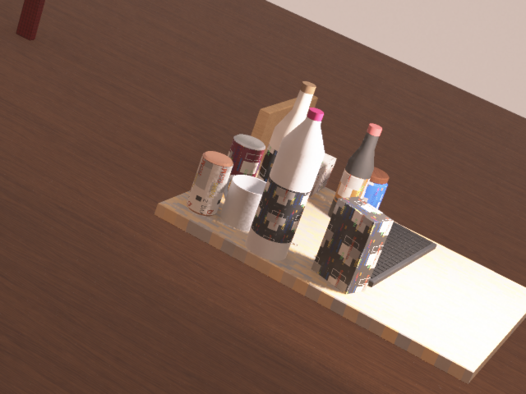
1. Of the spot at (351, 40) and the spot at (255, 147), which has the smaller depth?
The spot at (255, 147)
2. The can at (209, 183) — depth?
2.47 m
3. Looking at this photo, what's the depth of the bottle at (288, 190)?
2.36 m
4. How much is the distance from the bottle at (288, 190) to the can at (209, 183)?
0.20 m
